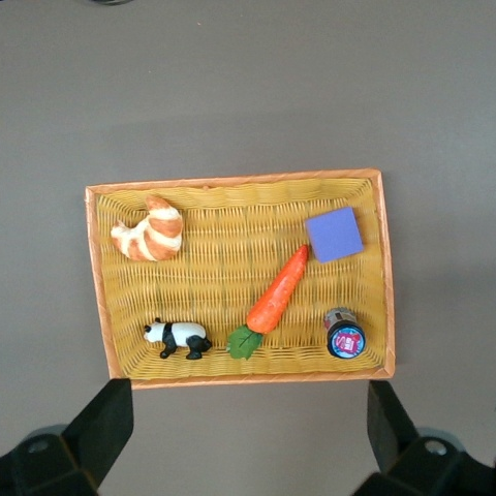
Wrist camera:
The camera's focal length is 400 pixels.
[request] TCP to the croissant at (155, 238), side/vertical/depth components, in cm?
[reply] 15.4cm to the left, 4.8cm up, 38.9cm forward.
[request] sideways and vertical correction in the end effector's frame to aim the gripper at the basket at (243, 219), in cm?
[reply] 3.7cm to the left, 7.3cm up.
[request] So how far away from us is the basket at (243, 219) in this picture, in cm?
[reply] 59.1cm.
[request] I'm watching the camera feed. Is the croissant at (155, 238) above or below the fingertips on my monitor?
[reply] Above.
